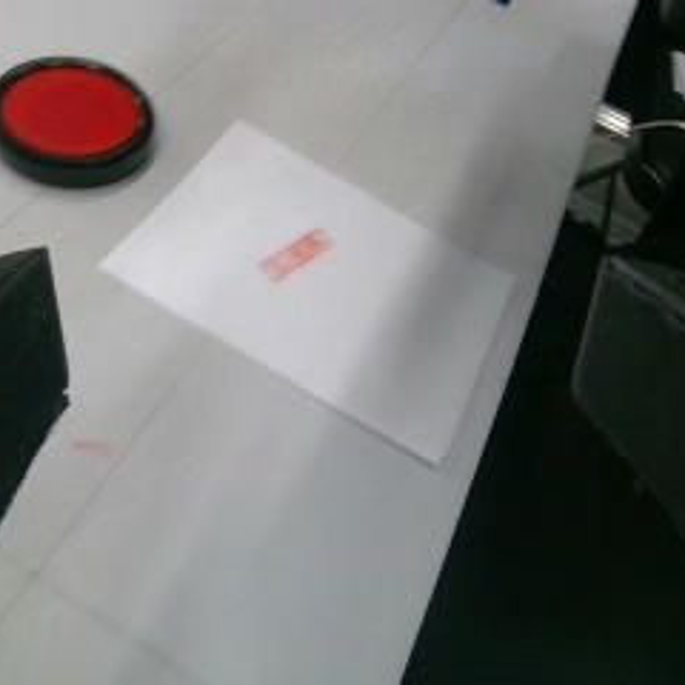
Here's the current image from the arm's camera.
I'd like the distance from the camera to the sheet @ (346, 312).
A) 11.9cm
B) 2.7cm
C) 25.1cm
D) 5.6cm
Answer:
C
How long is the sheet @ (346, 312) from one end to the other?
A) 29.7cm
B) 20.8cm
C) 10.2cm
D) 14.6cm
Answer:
D
